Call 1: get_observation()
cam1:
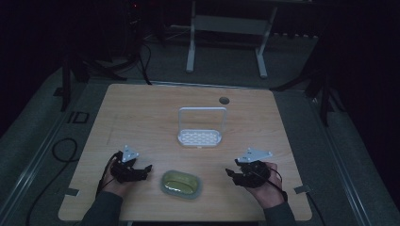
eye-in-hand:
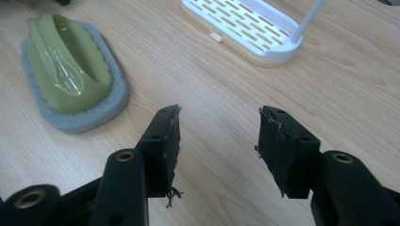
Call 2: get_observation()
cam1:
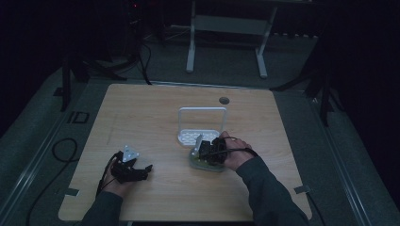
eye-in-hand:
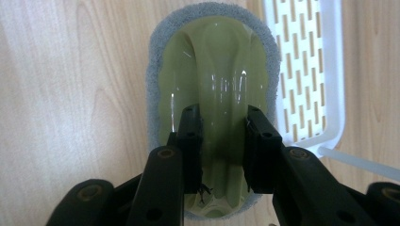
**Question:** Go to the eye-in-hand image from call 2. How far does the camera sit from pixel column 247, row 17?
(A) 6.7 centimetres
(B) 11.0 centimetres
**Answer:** B

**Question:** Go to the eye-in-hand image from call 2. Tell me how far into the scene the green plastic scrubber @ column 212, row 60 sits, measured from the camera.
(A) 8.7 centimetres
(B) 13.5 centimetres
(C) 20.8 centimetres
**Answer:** A

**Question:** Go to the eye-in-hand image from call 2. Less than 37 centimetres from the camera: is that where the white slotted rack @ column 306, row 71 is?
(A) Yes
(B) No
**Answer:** A

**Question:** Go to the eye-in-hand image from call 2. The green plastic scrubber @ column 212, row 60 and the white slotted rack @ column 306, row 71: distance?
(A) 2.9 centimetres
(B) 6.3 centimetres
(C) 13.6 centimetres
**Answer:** C

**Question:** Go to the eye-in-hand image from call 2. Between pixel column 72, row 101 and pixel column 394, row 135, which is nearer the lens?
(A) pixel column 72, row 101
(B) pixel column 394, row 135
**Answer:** A

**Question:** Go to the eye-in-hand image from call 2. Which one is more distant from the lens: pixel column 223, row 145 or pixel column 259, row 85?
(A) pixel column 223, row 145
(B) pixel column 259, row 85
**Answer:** B

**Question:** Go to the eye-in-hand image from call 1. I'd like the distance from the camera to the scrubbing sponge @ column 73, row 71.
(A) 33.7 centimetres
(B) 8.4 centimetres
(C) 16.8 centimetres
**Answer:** C

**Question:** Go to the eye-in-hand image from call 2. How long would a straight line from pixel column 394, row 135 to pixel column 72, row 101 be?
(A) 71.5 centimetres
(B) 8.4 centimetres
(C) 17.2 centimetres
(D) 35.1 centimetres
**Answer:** D

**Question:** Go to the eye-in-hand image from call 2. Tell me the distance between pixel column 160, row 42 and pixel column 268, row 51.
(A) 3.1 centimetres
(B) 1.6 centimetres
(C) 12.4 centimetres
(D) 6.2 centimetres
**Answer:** D

